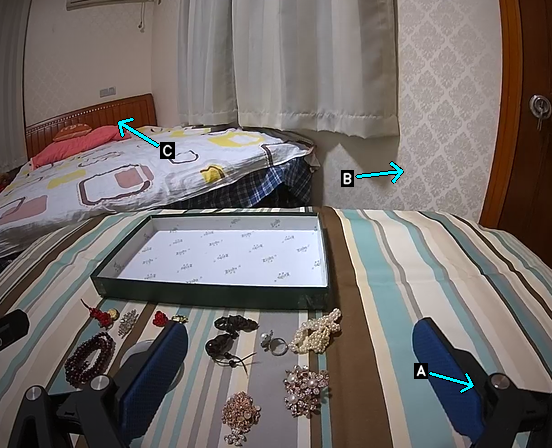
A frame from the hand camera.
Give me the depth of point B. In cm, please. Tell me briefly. From the lens, point B is about 89.9 centimeters away.
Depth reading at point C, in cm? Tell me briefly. The camera sees point C at a depth of 230.9 centimeters.
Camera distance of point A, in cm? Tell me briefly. Relative to the camera, point A sits at a depth of 5.5 centimeters.
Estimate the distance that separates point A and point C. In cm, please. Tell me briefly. The 3D distance between point A and point C comes to 296.8 centimeters.
